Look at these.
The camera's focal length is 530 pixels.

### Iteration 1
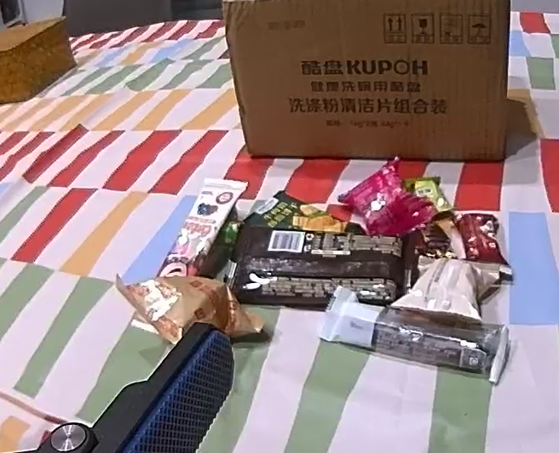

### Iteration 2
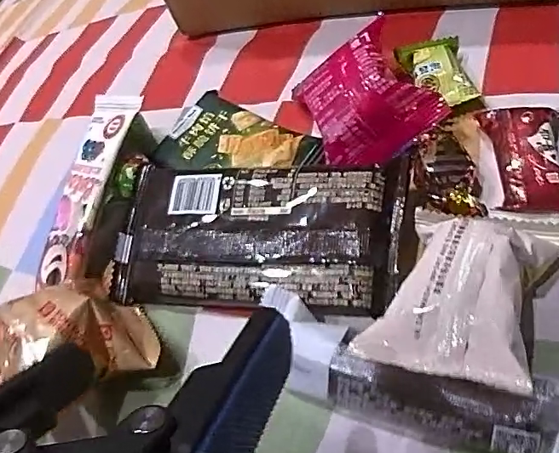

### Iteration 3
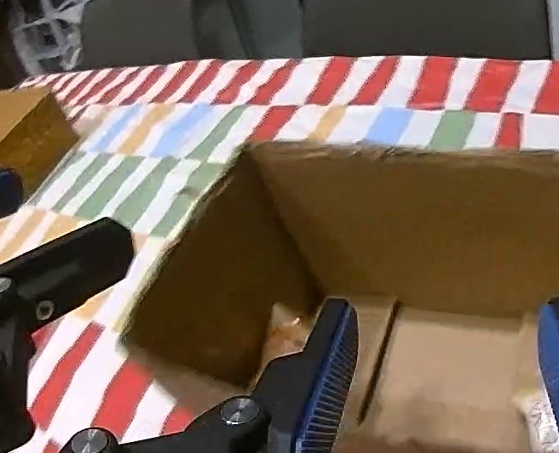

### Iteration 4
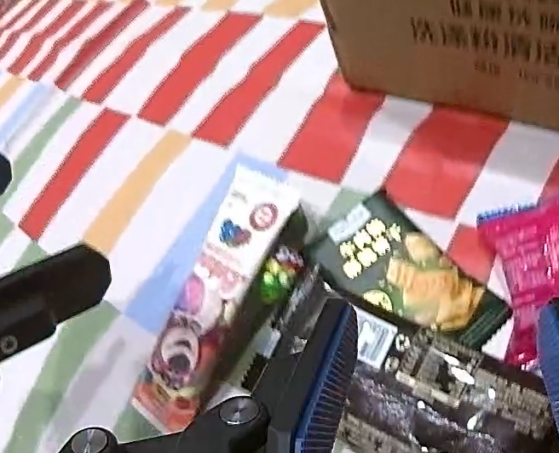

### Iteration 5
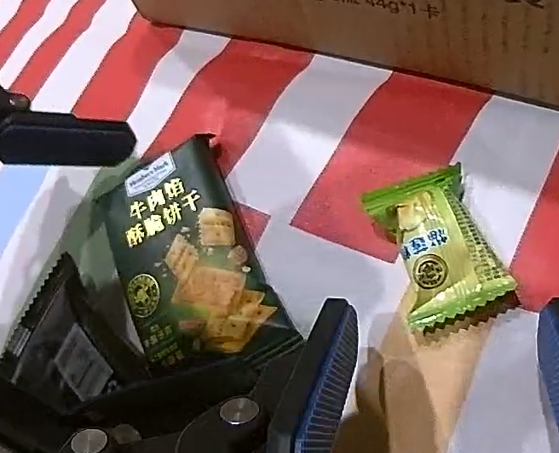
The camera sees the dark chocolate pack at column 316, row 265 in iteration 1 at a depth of 34 cm.
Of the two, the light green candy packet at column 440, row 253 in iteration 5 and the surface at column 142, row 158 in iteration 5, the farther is the surface at column 142, row 158 in iteration 5.
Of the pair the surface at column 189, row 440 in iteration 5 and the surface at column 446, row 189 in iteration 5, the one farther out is the surface at column 446, row 189 in iteration 5.
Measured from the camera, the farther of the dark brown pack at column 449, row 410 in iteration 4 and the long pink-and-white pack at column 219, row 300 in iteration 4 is the long pink-and-white pack.
